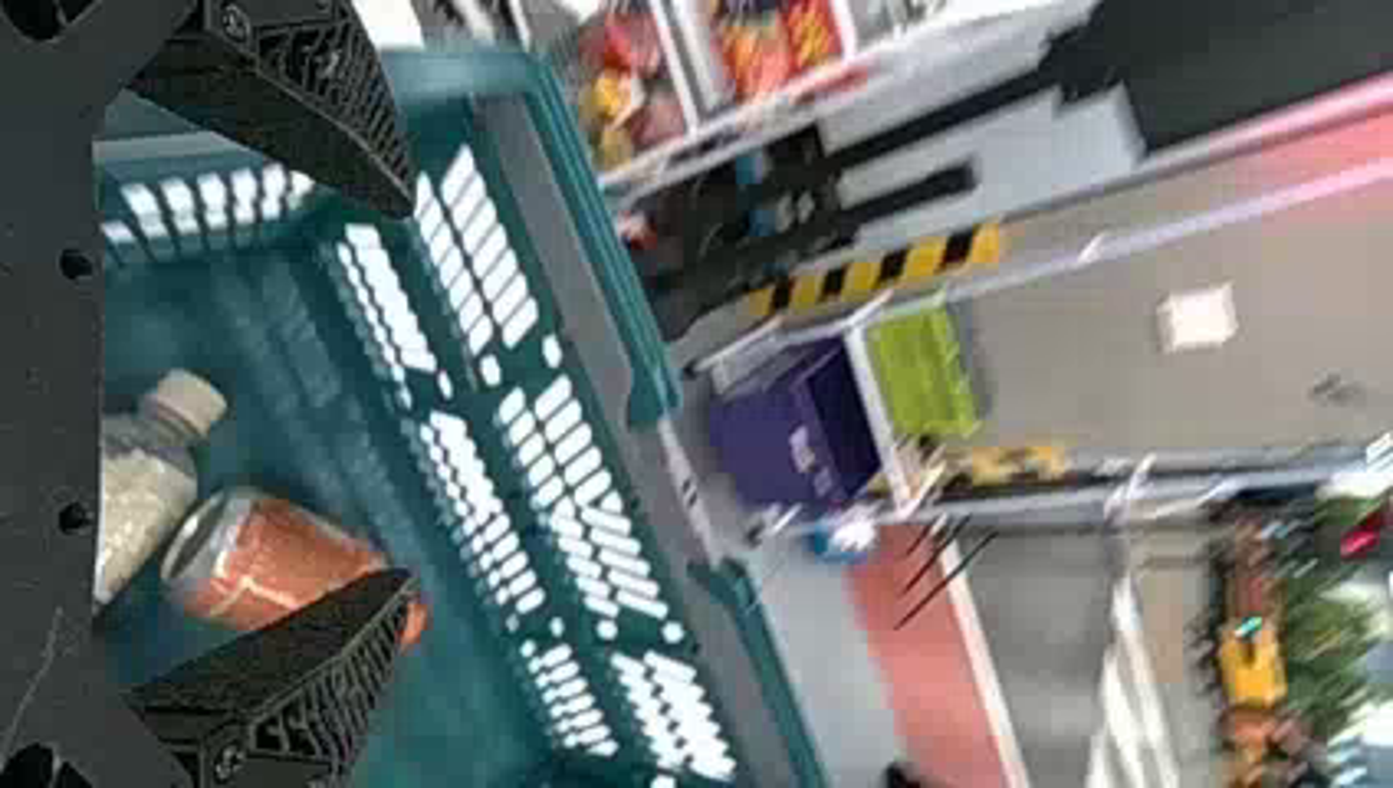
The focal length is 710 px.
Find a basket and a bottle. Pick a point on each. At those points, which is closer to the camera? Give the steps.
Basket: pixel (924, 385), depth ≈ 176.5 cm
Bottle: pixel (152, 435), depth ≈ 34.3 cm
Comparison: 34.3 < 176.5
Closer: bottle
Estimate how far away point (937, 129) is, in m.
1.13
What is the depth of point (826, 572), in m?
2.59
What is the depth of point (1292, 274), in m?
1.54
